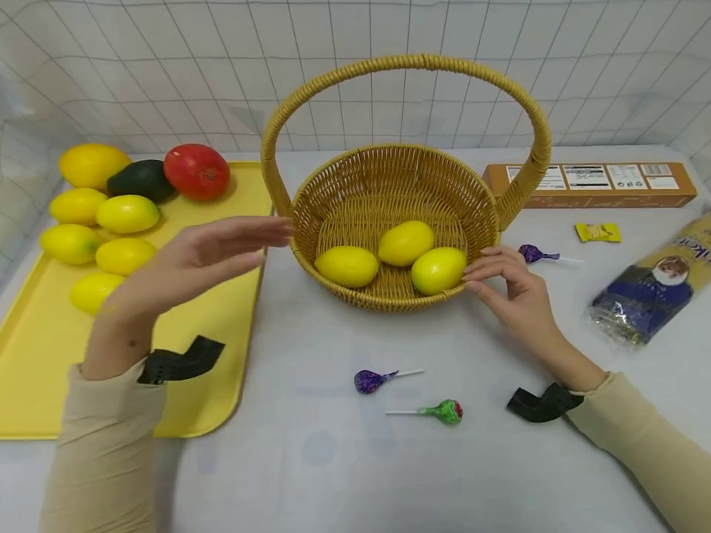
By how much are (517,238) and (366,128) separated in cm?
29.4

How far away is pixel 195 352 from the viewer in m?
0.32

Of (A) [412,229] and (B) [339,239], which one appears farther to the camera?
(B) [339,239]

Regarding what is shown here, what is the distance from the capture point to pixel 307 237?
48.2cm

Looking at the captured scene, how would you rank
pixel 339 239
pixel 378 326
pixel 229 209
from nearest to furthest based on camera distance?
pixel 378 326 < pixel 339 239 < pixel 229 209

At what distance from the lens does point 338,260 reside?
405mm

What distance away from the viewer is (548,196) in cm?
48.3

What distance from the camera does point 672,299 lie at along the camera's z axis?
15.21 inches

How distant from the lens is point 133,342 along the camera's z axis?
0.30m

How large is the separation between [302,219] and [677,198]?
1.705 feet

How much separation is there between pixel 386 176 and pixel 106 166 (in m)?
0.39

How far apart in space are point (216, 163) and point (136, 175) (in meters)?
0.12

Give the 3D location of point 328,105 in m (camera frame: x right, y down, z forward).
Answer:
(-0.038, -0.257, 0.516)

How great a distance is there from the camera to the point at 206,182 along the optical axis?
505 millimetres

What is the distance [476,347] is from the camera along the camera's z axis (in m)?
0.41

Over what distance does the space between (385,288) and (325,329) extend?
0.09 metres

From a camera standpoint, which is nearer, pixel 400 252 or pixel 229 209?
pixel 400 252

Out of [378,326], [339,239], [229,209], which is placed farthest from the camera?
[229,209]

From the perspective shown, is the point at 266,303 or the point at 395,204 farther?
the point at 395,204

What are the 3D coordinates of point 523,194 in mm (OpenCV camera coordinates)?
(166, -78, 337)

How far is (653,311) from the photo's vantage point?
380mm

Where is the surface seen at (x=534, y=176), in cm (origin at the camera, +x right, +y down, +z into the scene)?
(16.6, -9.3, 31.7)

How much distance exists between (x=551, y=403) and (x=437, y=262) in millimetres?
196
